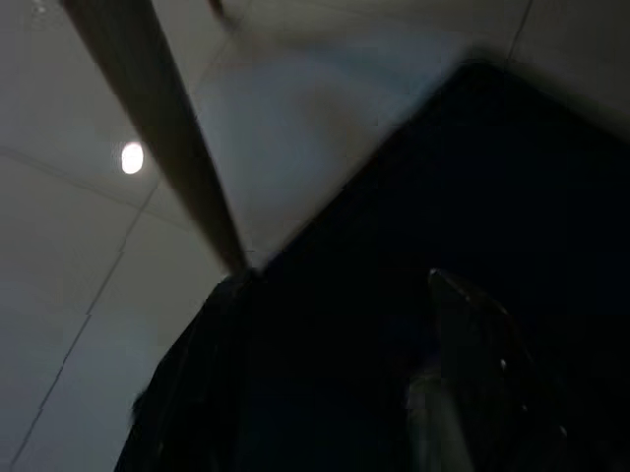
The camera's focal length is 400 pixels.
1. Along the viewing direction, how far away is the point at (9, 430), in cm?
The point at (9, 430) sits about 72.0 cm away.
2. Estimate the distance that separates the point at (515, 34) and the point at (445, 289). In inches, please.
I'd say 35.1 in.
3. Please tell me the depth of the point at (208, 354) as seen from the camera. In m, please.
Its depth is about 0.074 m.
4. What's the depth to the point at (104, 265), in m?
Around 0.769 m.
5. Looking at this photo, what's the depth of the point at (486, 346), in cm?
Its depth is about 7.7 cm.
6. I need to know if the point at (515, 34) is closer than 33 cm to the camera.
no
